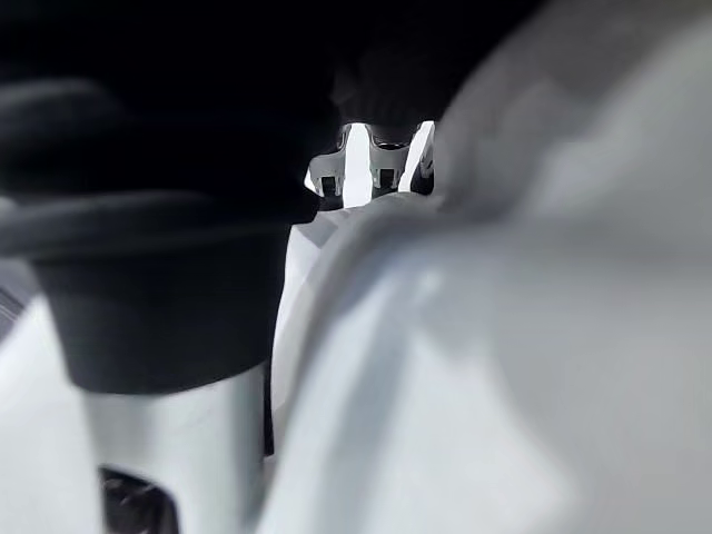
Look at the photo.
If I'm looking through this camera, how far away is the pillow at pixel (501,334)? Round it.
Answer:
0.06 m
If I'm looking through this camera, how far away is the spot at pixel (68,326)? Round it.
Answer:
0.05 m
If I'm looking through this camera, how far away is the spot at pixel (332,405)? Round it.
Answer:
0.07 m
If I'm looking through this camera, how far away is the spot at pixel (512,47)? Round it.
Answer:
0.06 m
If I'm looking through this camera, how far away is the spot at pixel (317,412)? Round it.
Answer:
0.07 m
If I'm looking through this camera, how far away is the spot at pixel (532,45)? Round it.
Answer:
0.06 m
